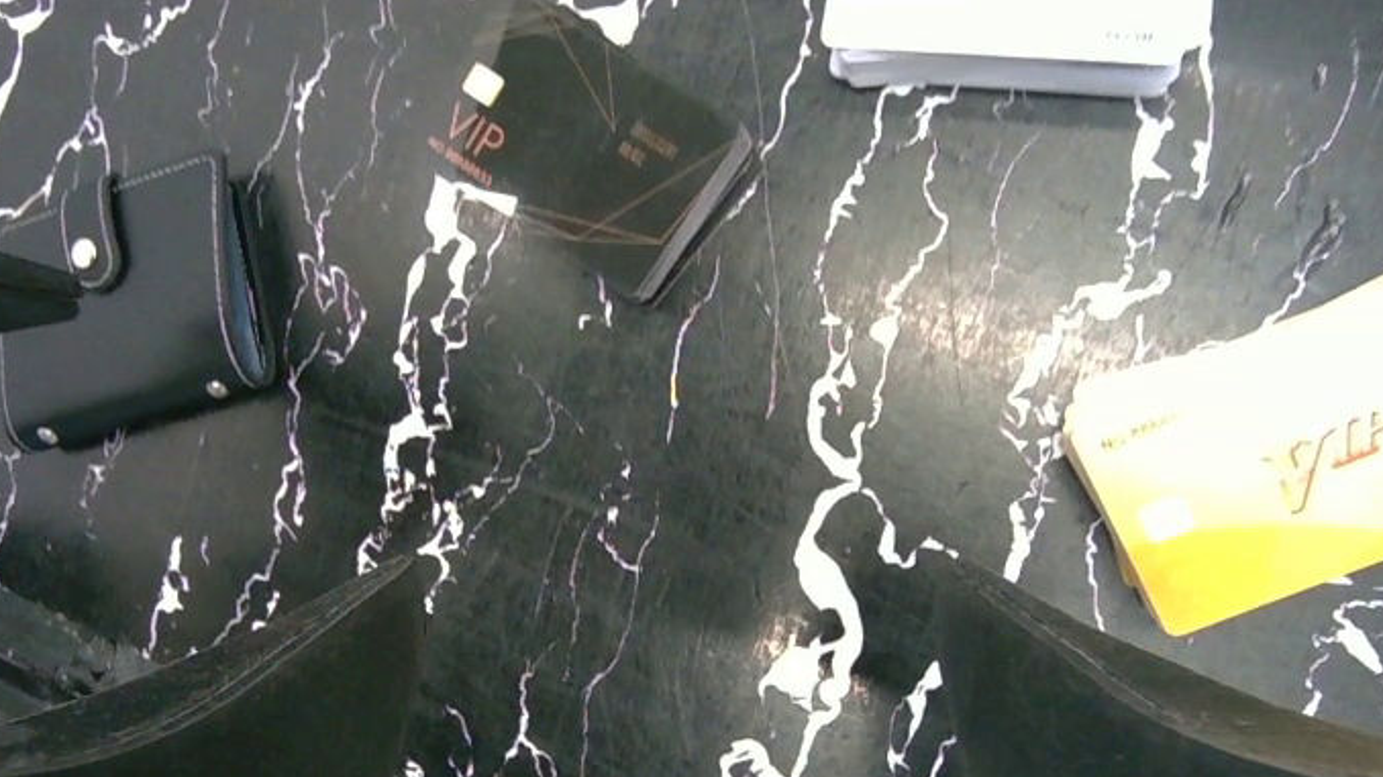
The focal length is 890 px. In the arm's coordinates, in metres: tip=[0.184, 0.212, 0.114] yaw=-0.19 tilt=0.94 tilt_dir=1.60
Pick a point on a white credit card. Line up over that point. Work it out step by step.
White credit card: pixel (1098, 15)
Spot straight below the gripper: (786, 544)
Offset right in the picture ≈ 0.081 m
Offset up in the picture ≈ 0.128 m
Picture right, in the arm's axes = (cos(yaw), sin(yaw)) = (cos(-0.19), sin(-0.19)) = (0.982, -0.189)
Picture up, in the arm's axes = (-sin(yaw), cos(yaw)) = (0.189, 0.982)
Move = offset right × picture right + offset up × picture up = 0.081 × (0.982, -0.189) + 0.128 × (0.189, 0.982) = (0.104, 0.110) m
Goal = tip + move = (0.184, 0.212) + (0.104, 0.110) = (0.288, 0.322) m
Length of the move = √(0.104² + 0.110²) = 0.151 m
Already lined up (within 0.02 m)? 0.151 ≥ 0.02, so no
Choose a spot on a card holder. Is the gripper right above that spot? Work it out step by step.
Card holder: pixel (162, 353)
Spot straight below the gripper: (786, 544)
Offset right in the picture ≈ -0.199 m
Offset up in the picture ≈ 0.062 m
Picture right, in the arm's axes = (cos(yaw), sin(yaw)) = (cos(-0.19), sin(-0.19)) = (0.982, -0.189)
Picture up, in the arm's axes = (-sin(yaw), cos(yaw)) = (0.189, 0.982)
Move = offset right × picture right + offset up × picture up = -0.199 × (0.982, -0.189) + 0.062 × (0.189, 0.982) = (-0.184, 0.098) m
Goal = tip + move = (0.184, 0.212) + (-0.184, 0.098) = (0.000, 0.310) m
Length of the move = √((-0.184)² + 0.098²) = 0.208 m
Lined up (within 0.02 m)? 0.208 ≥ 0.02, so no
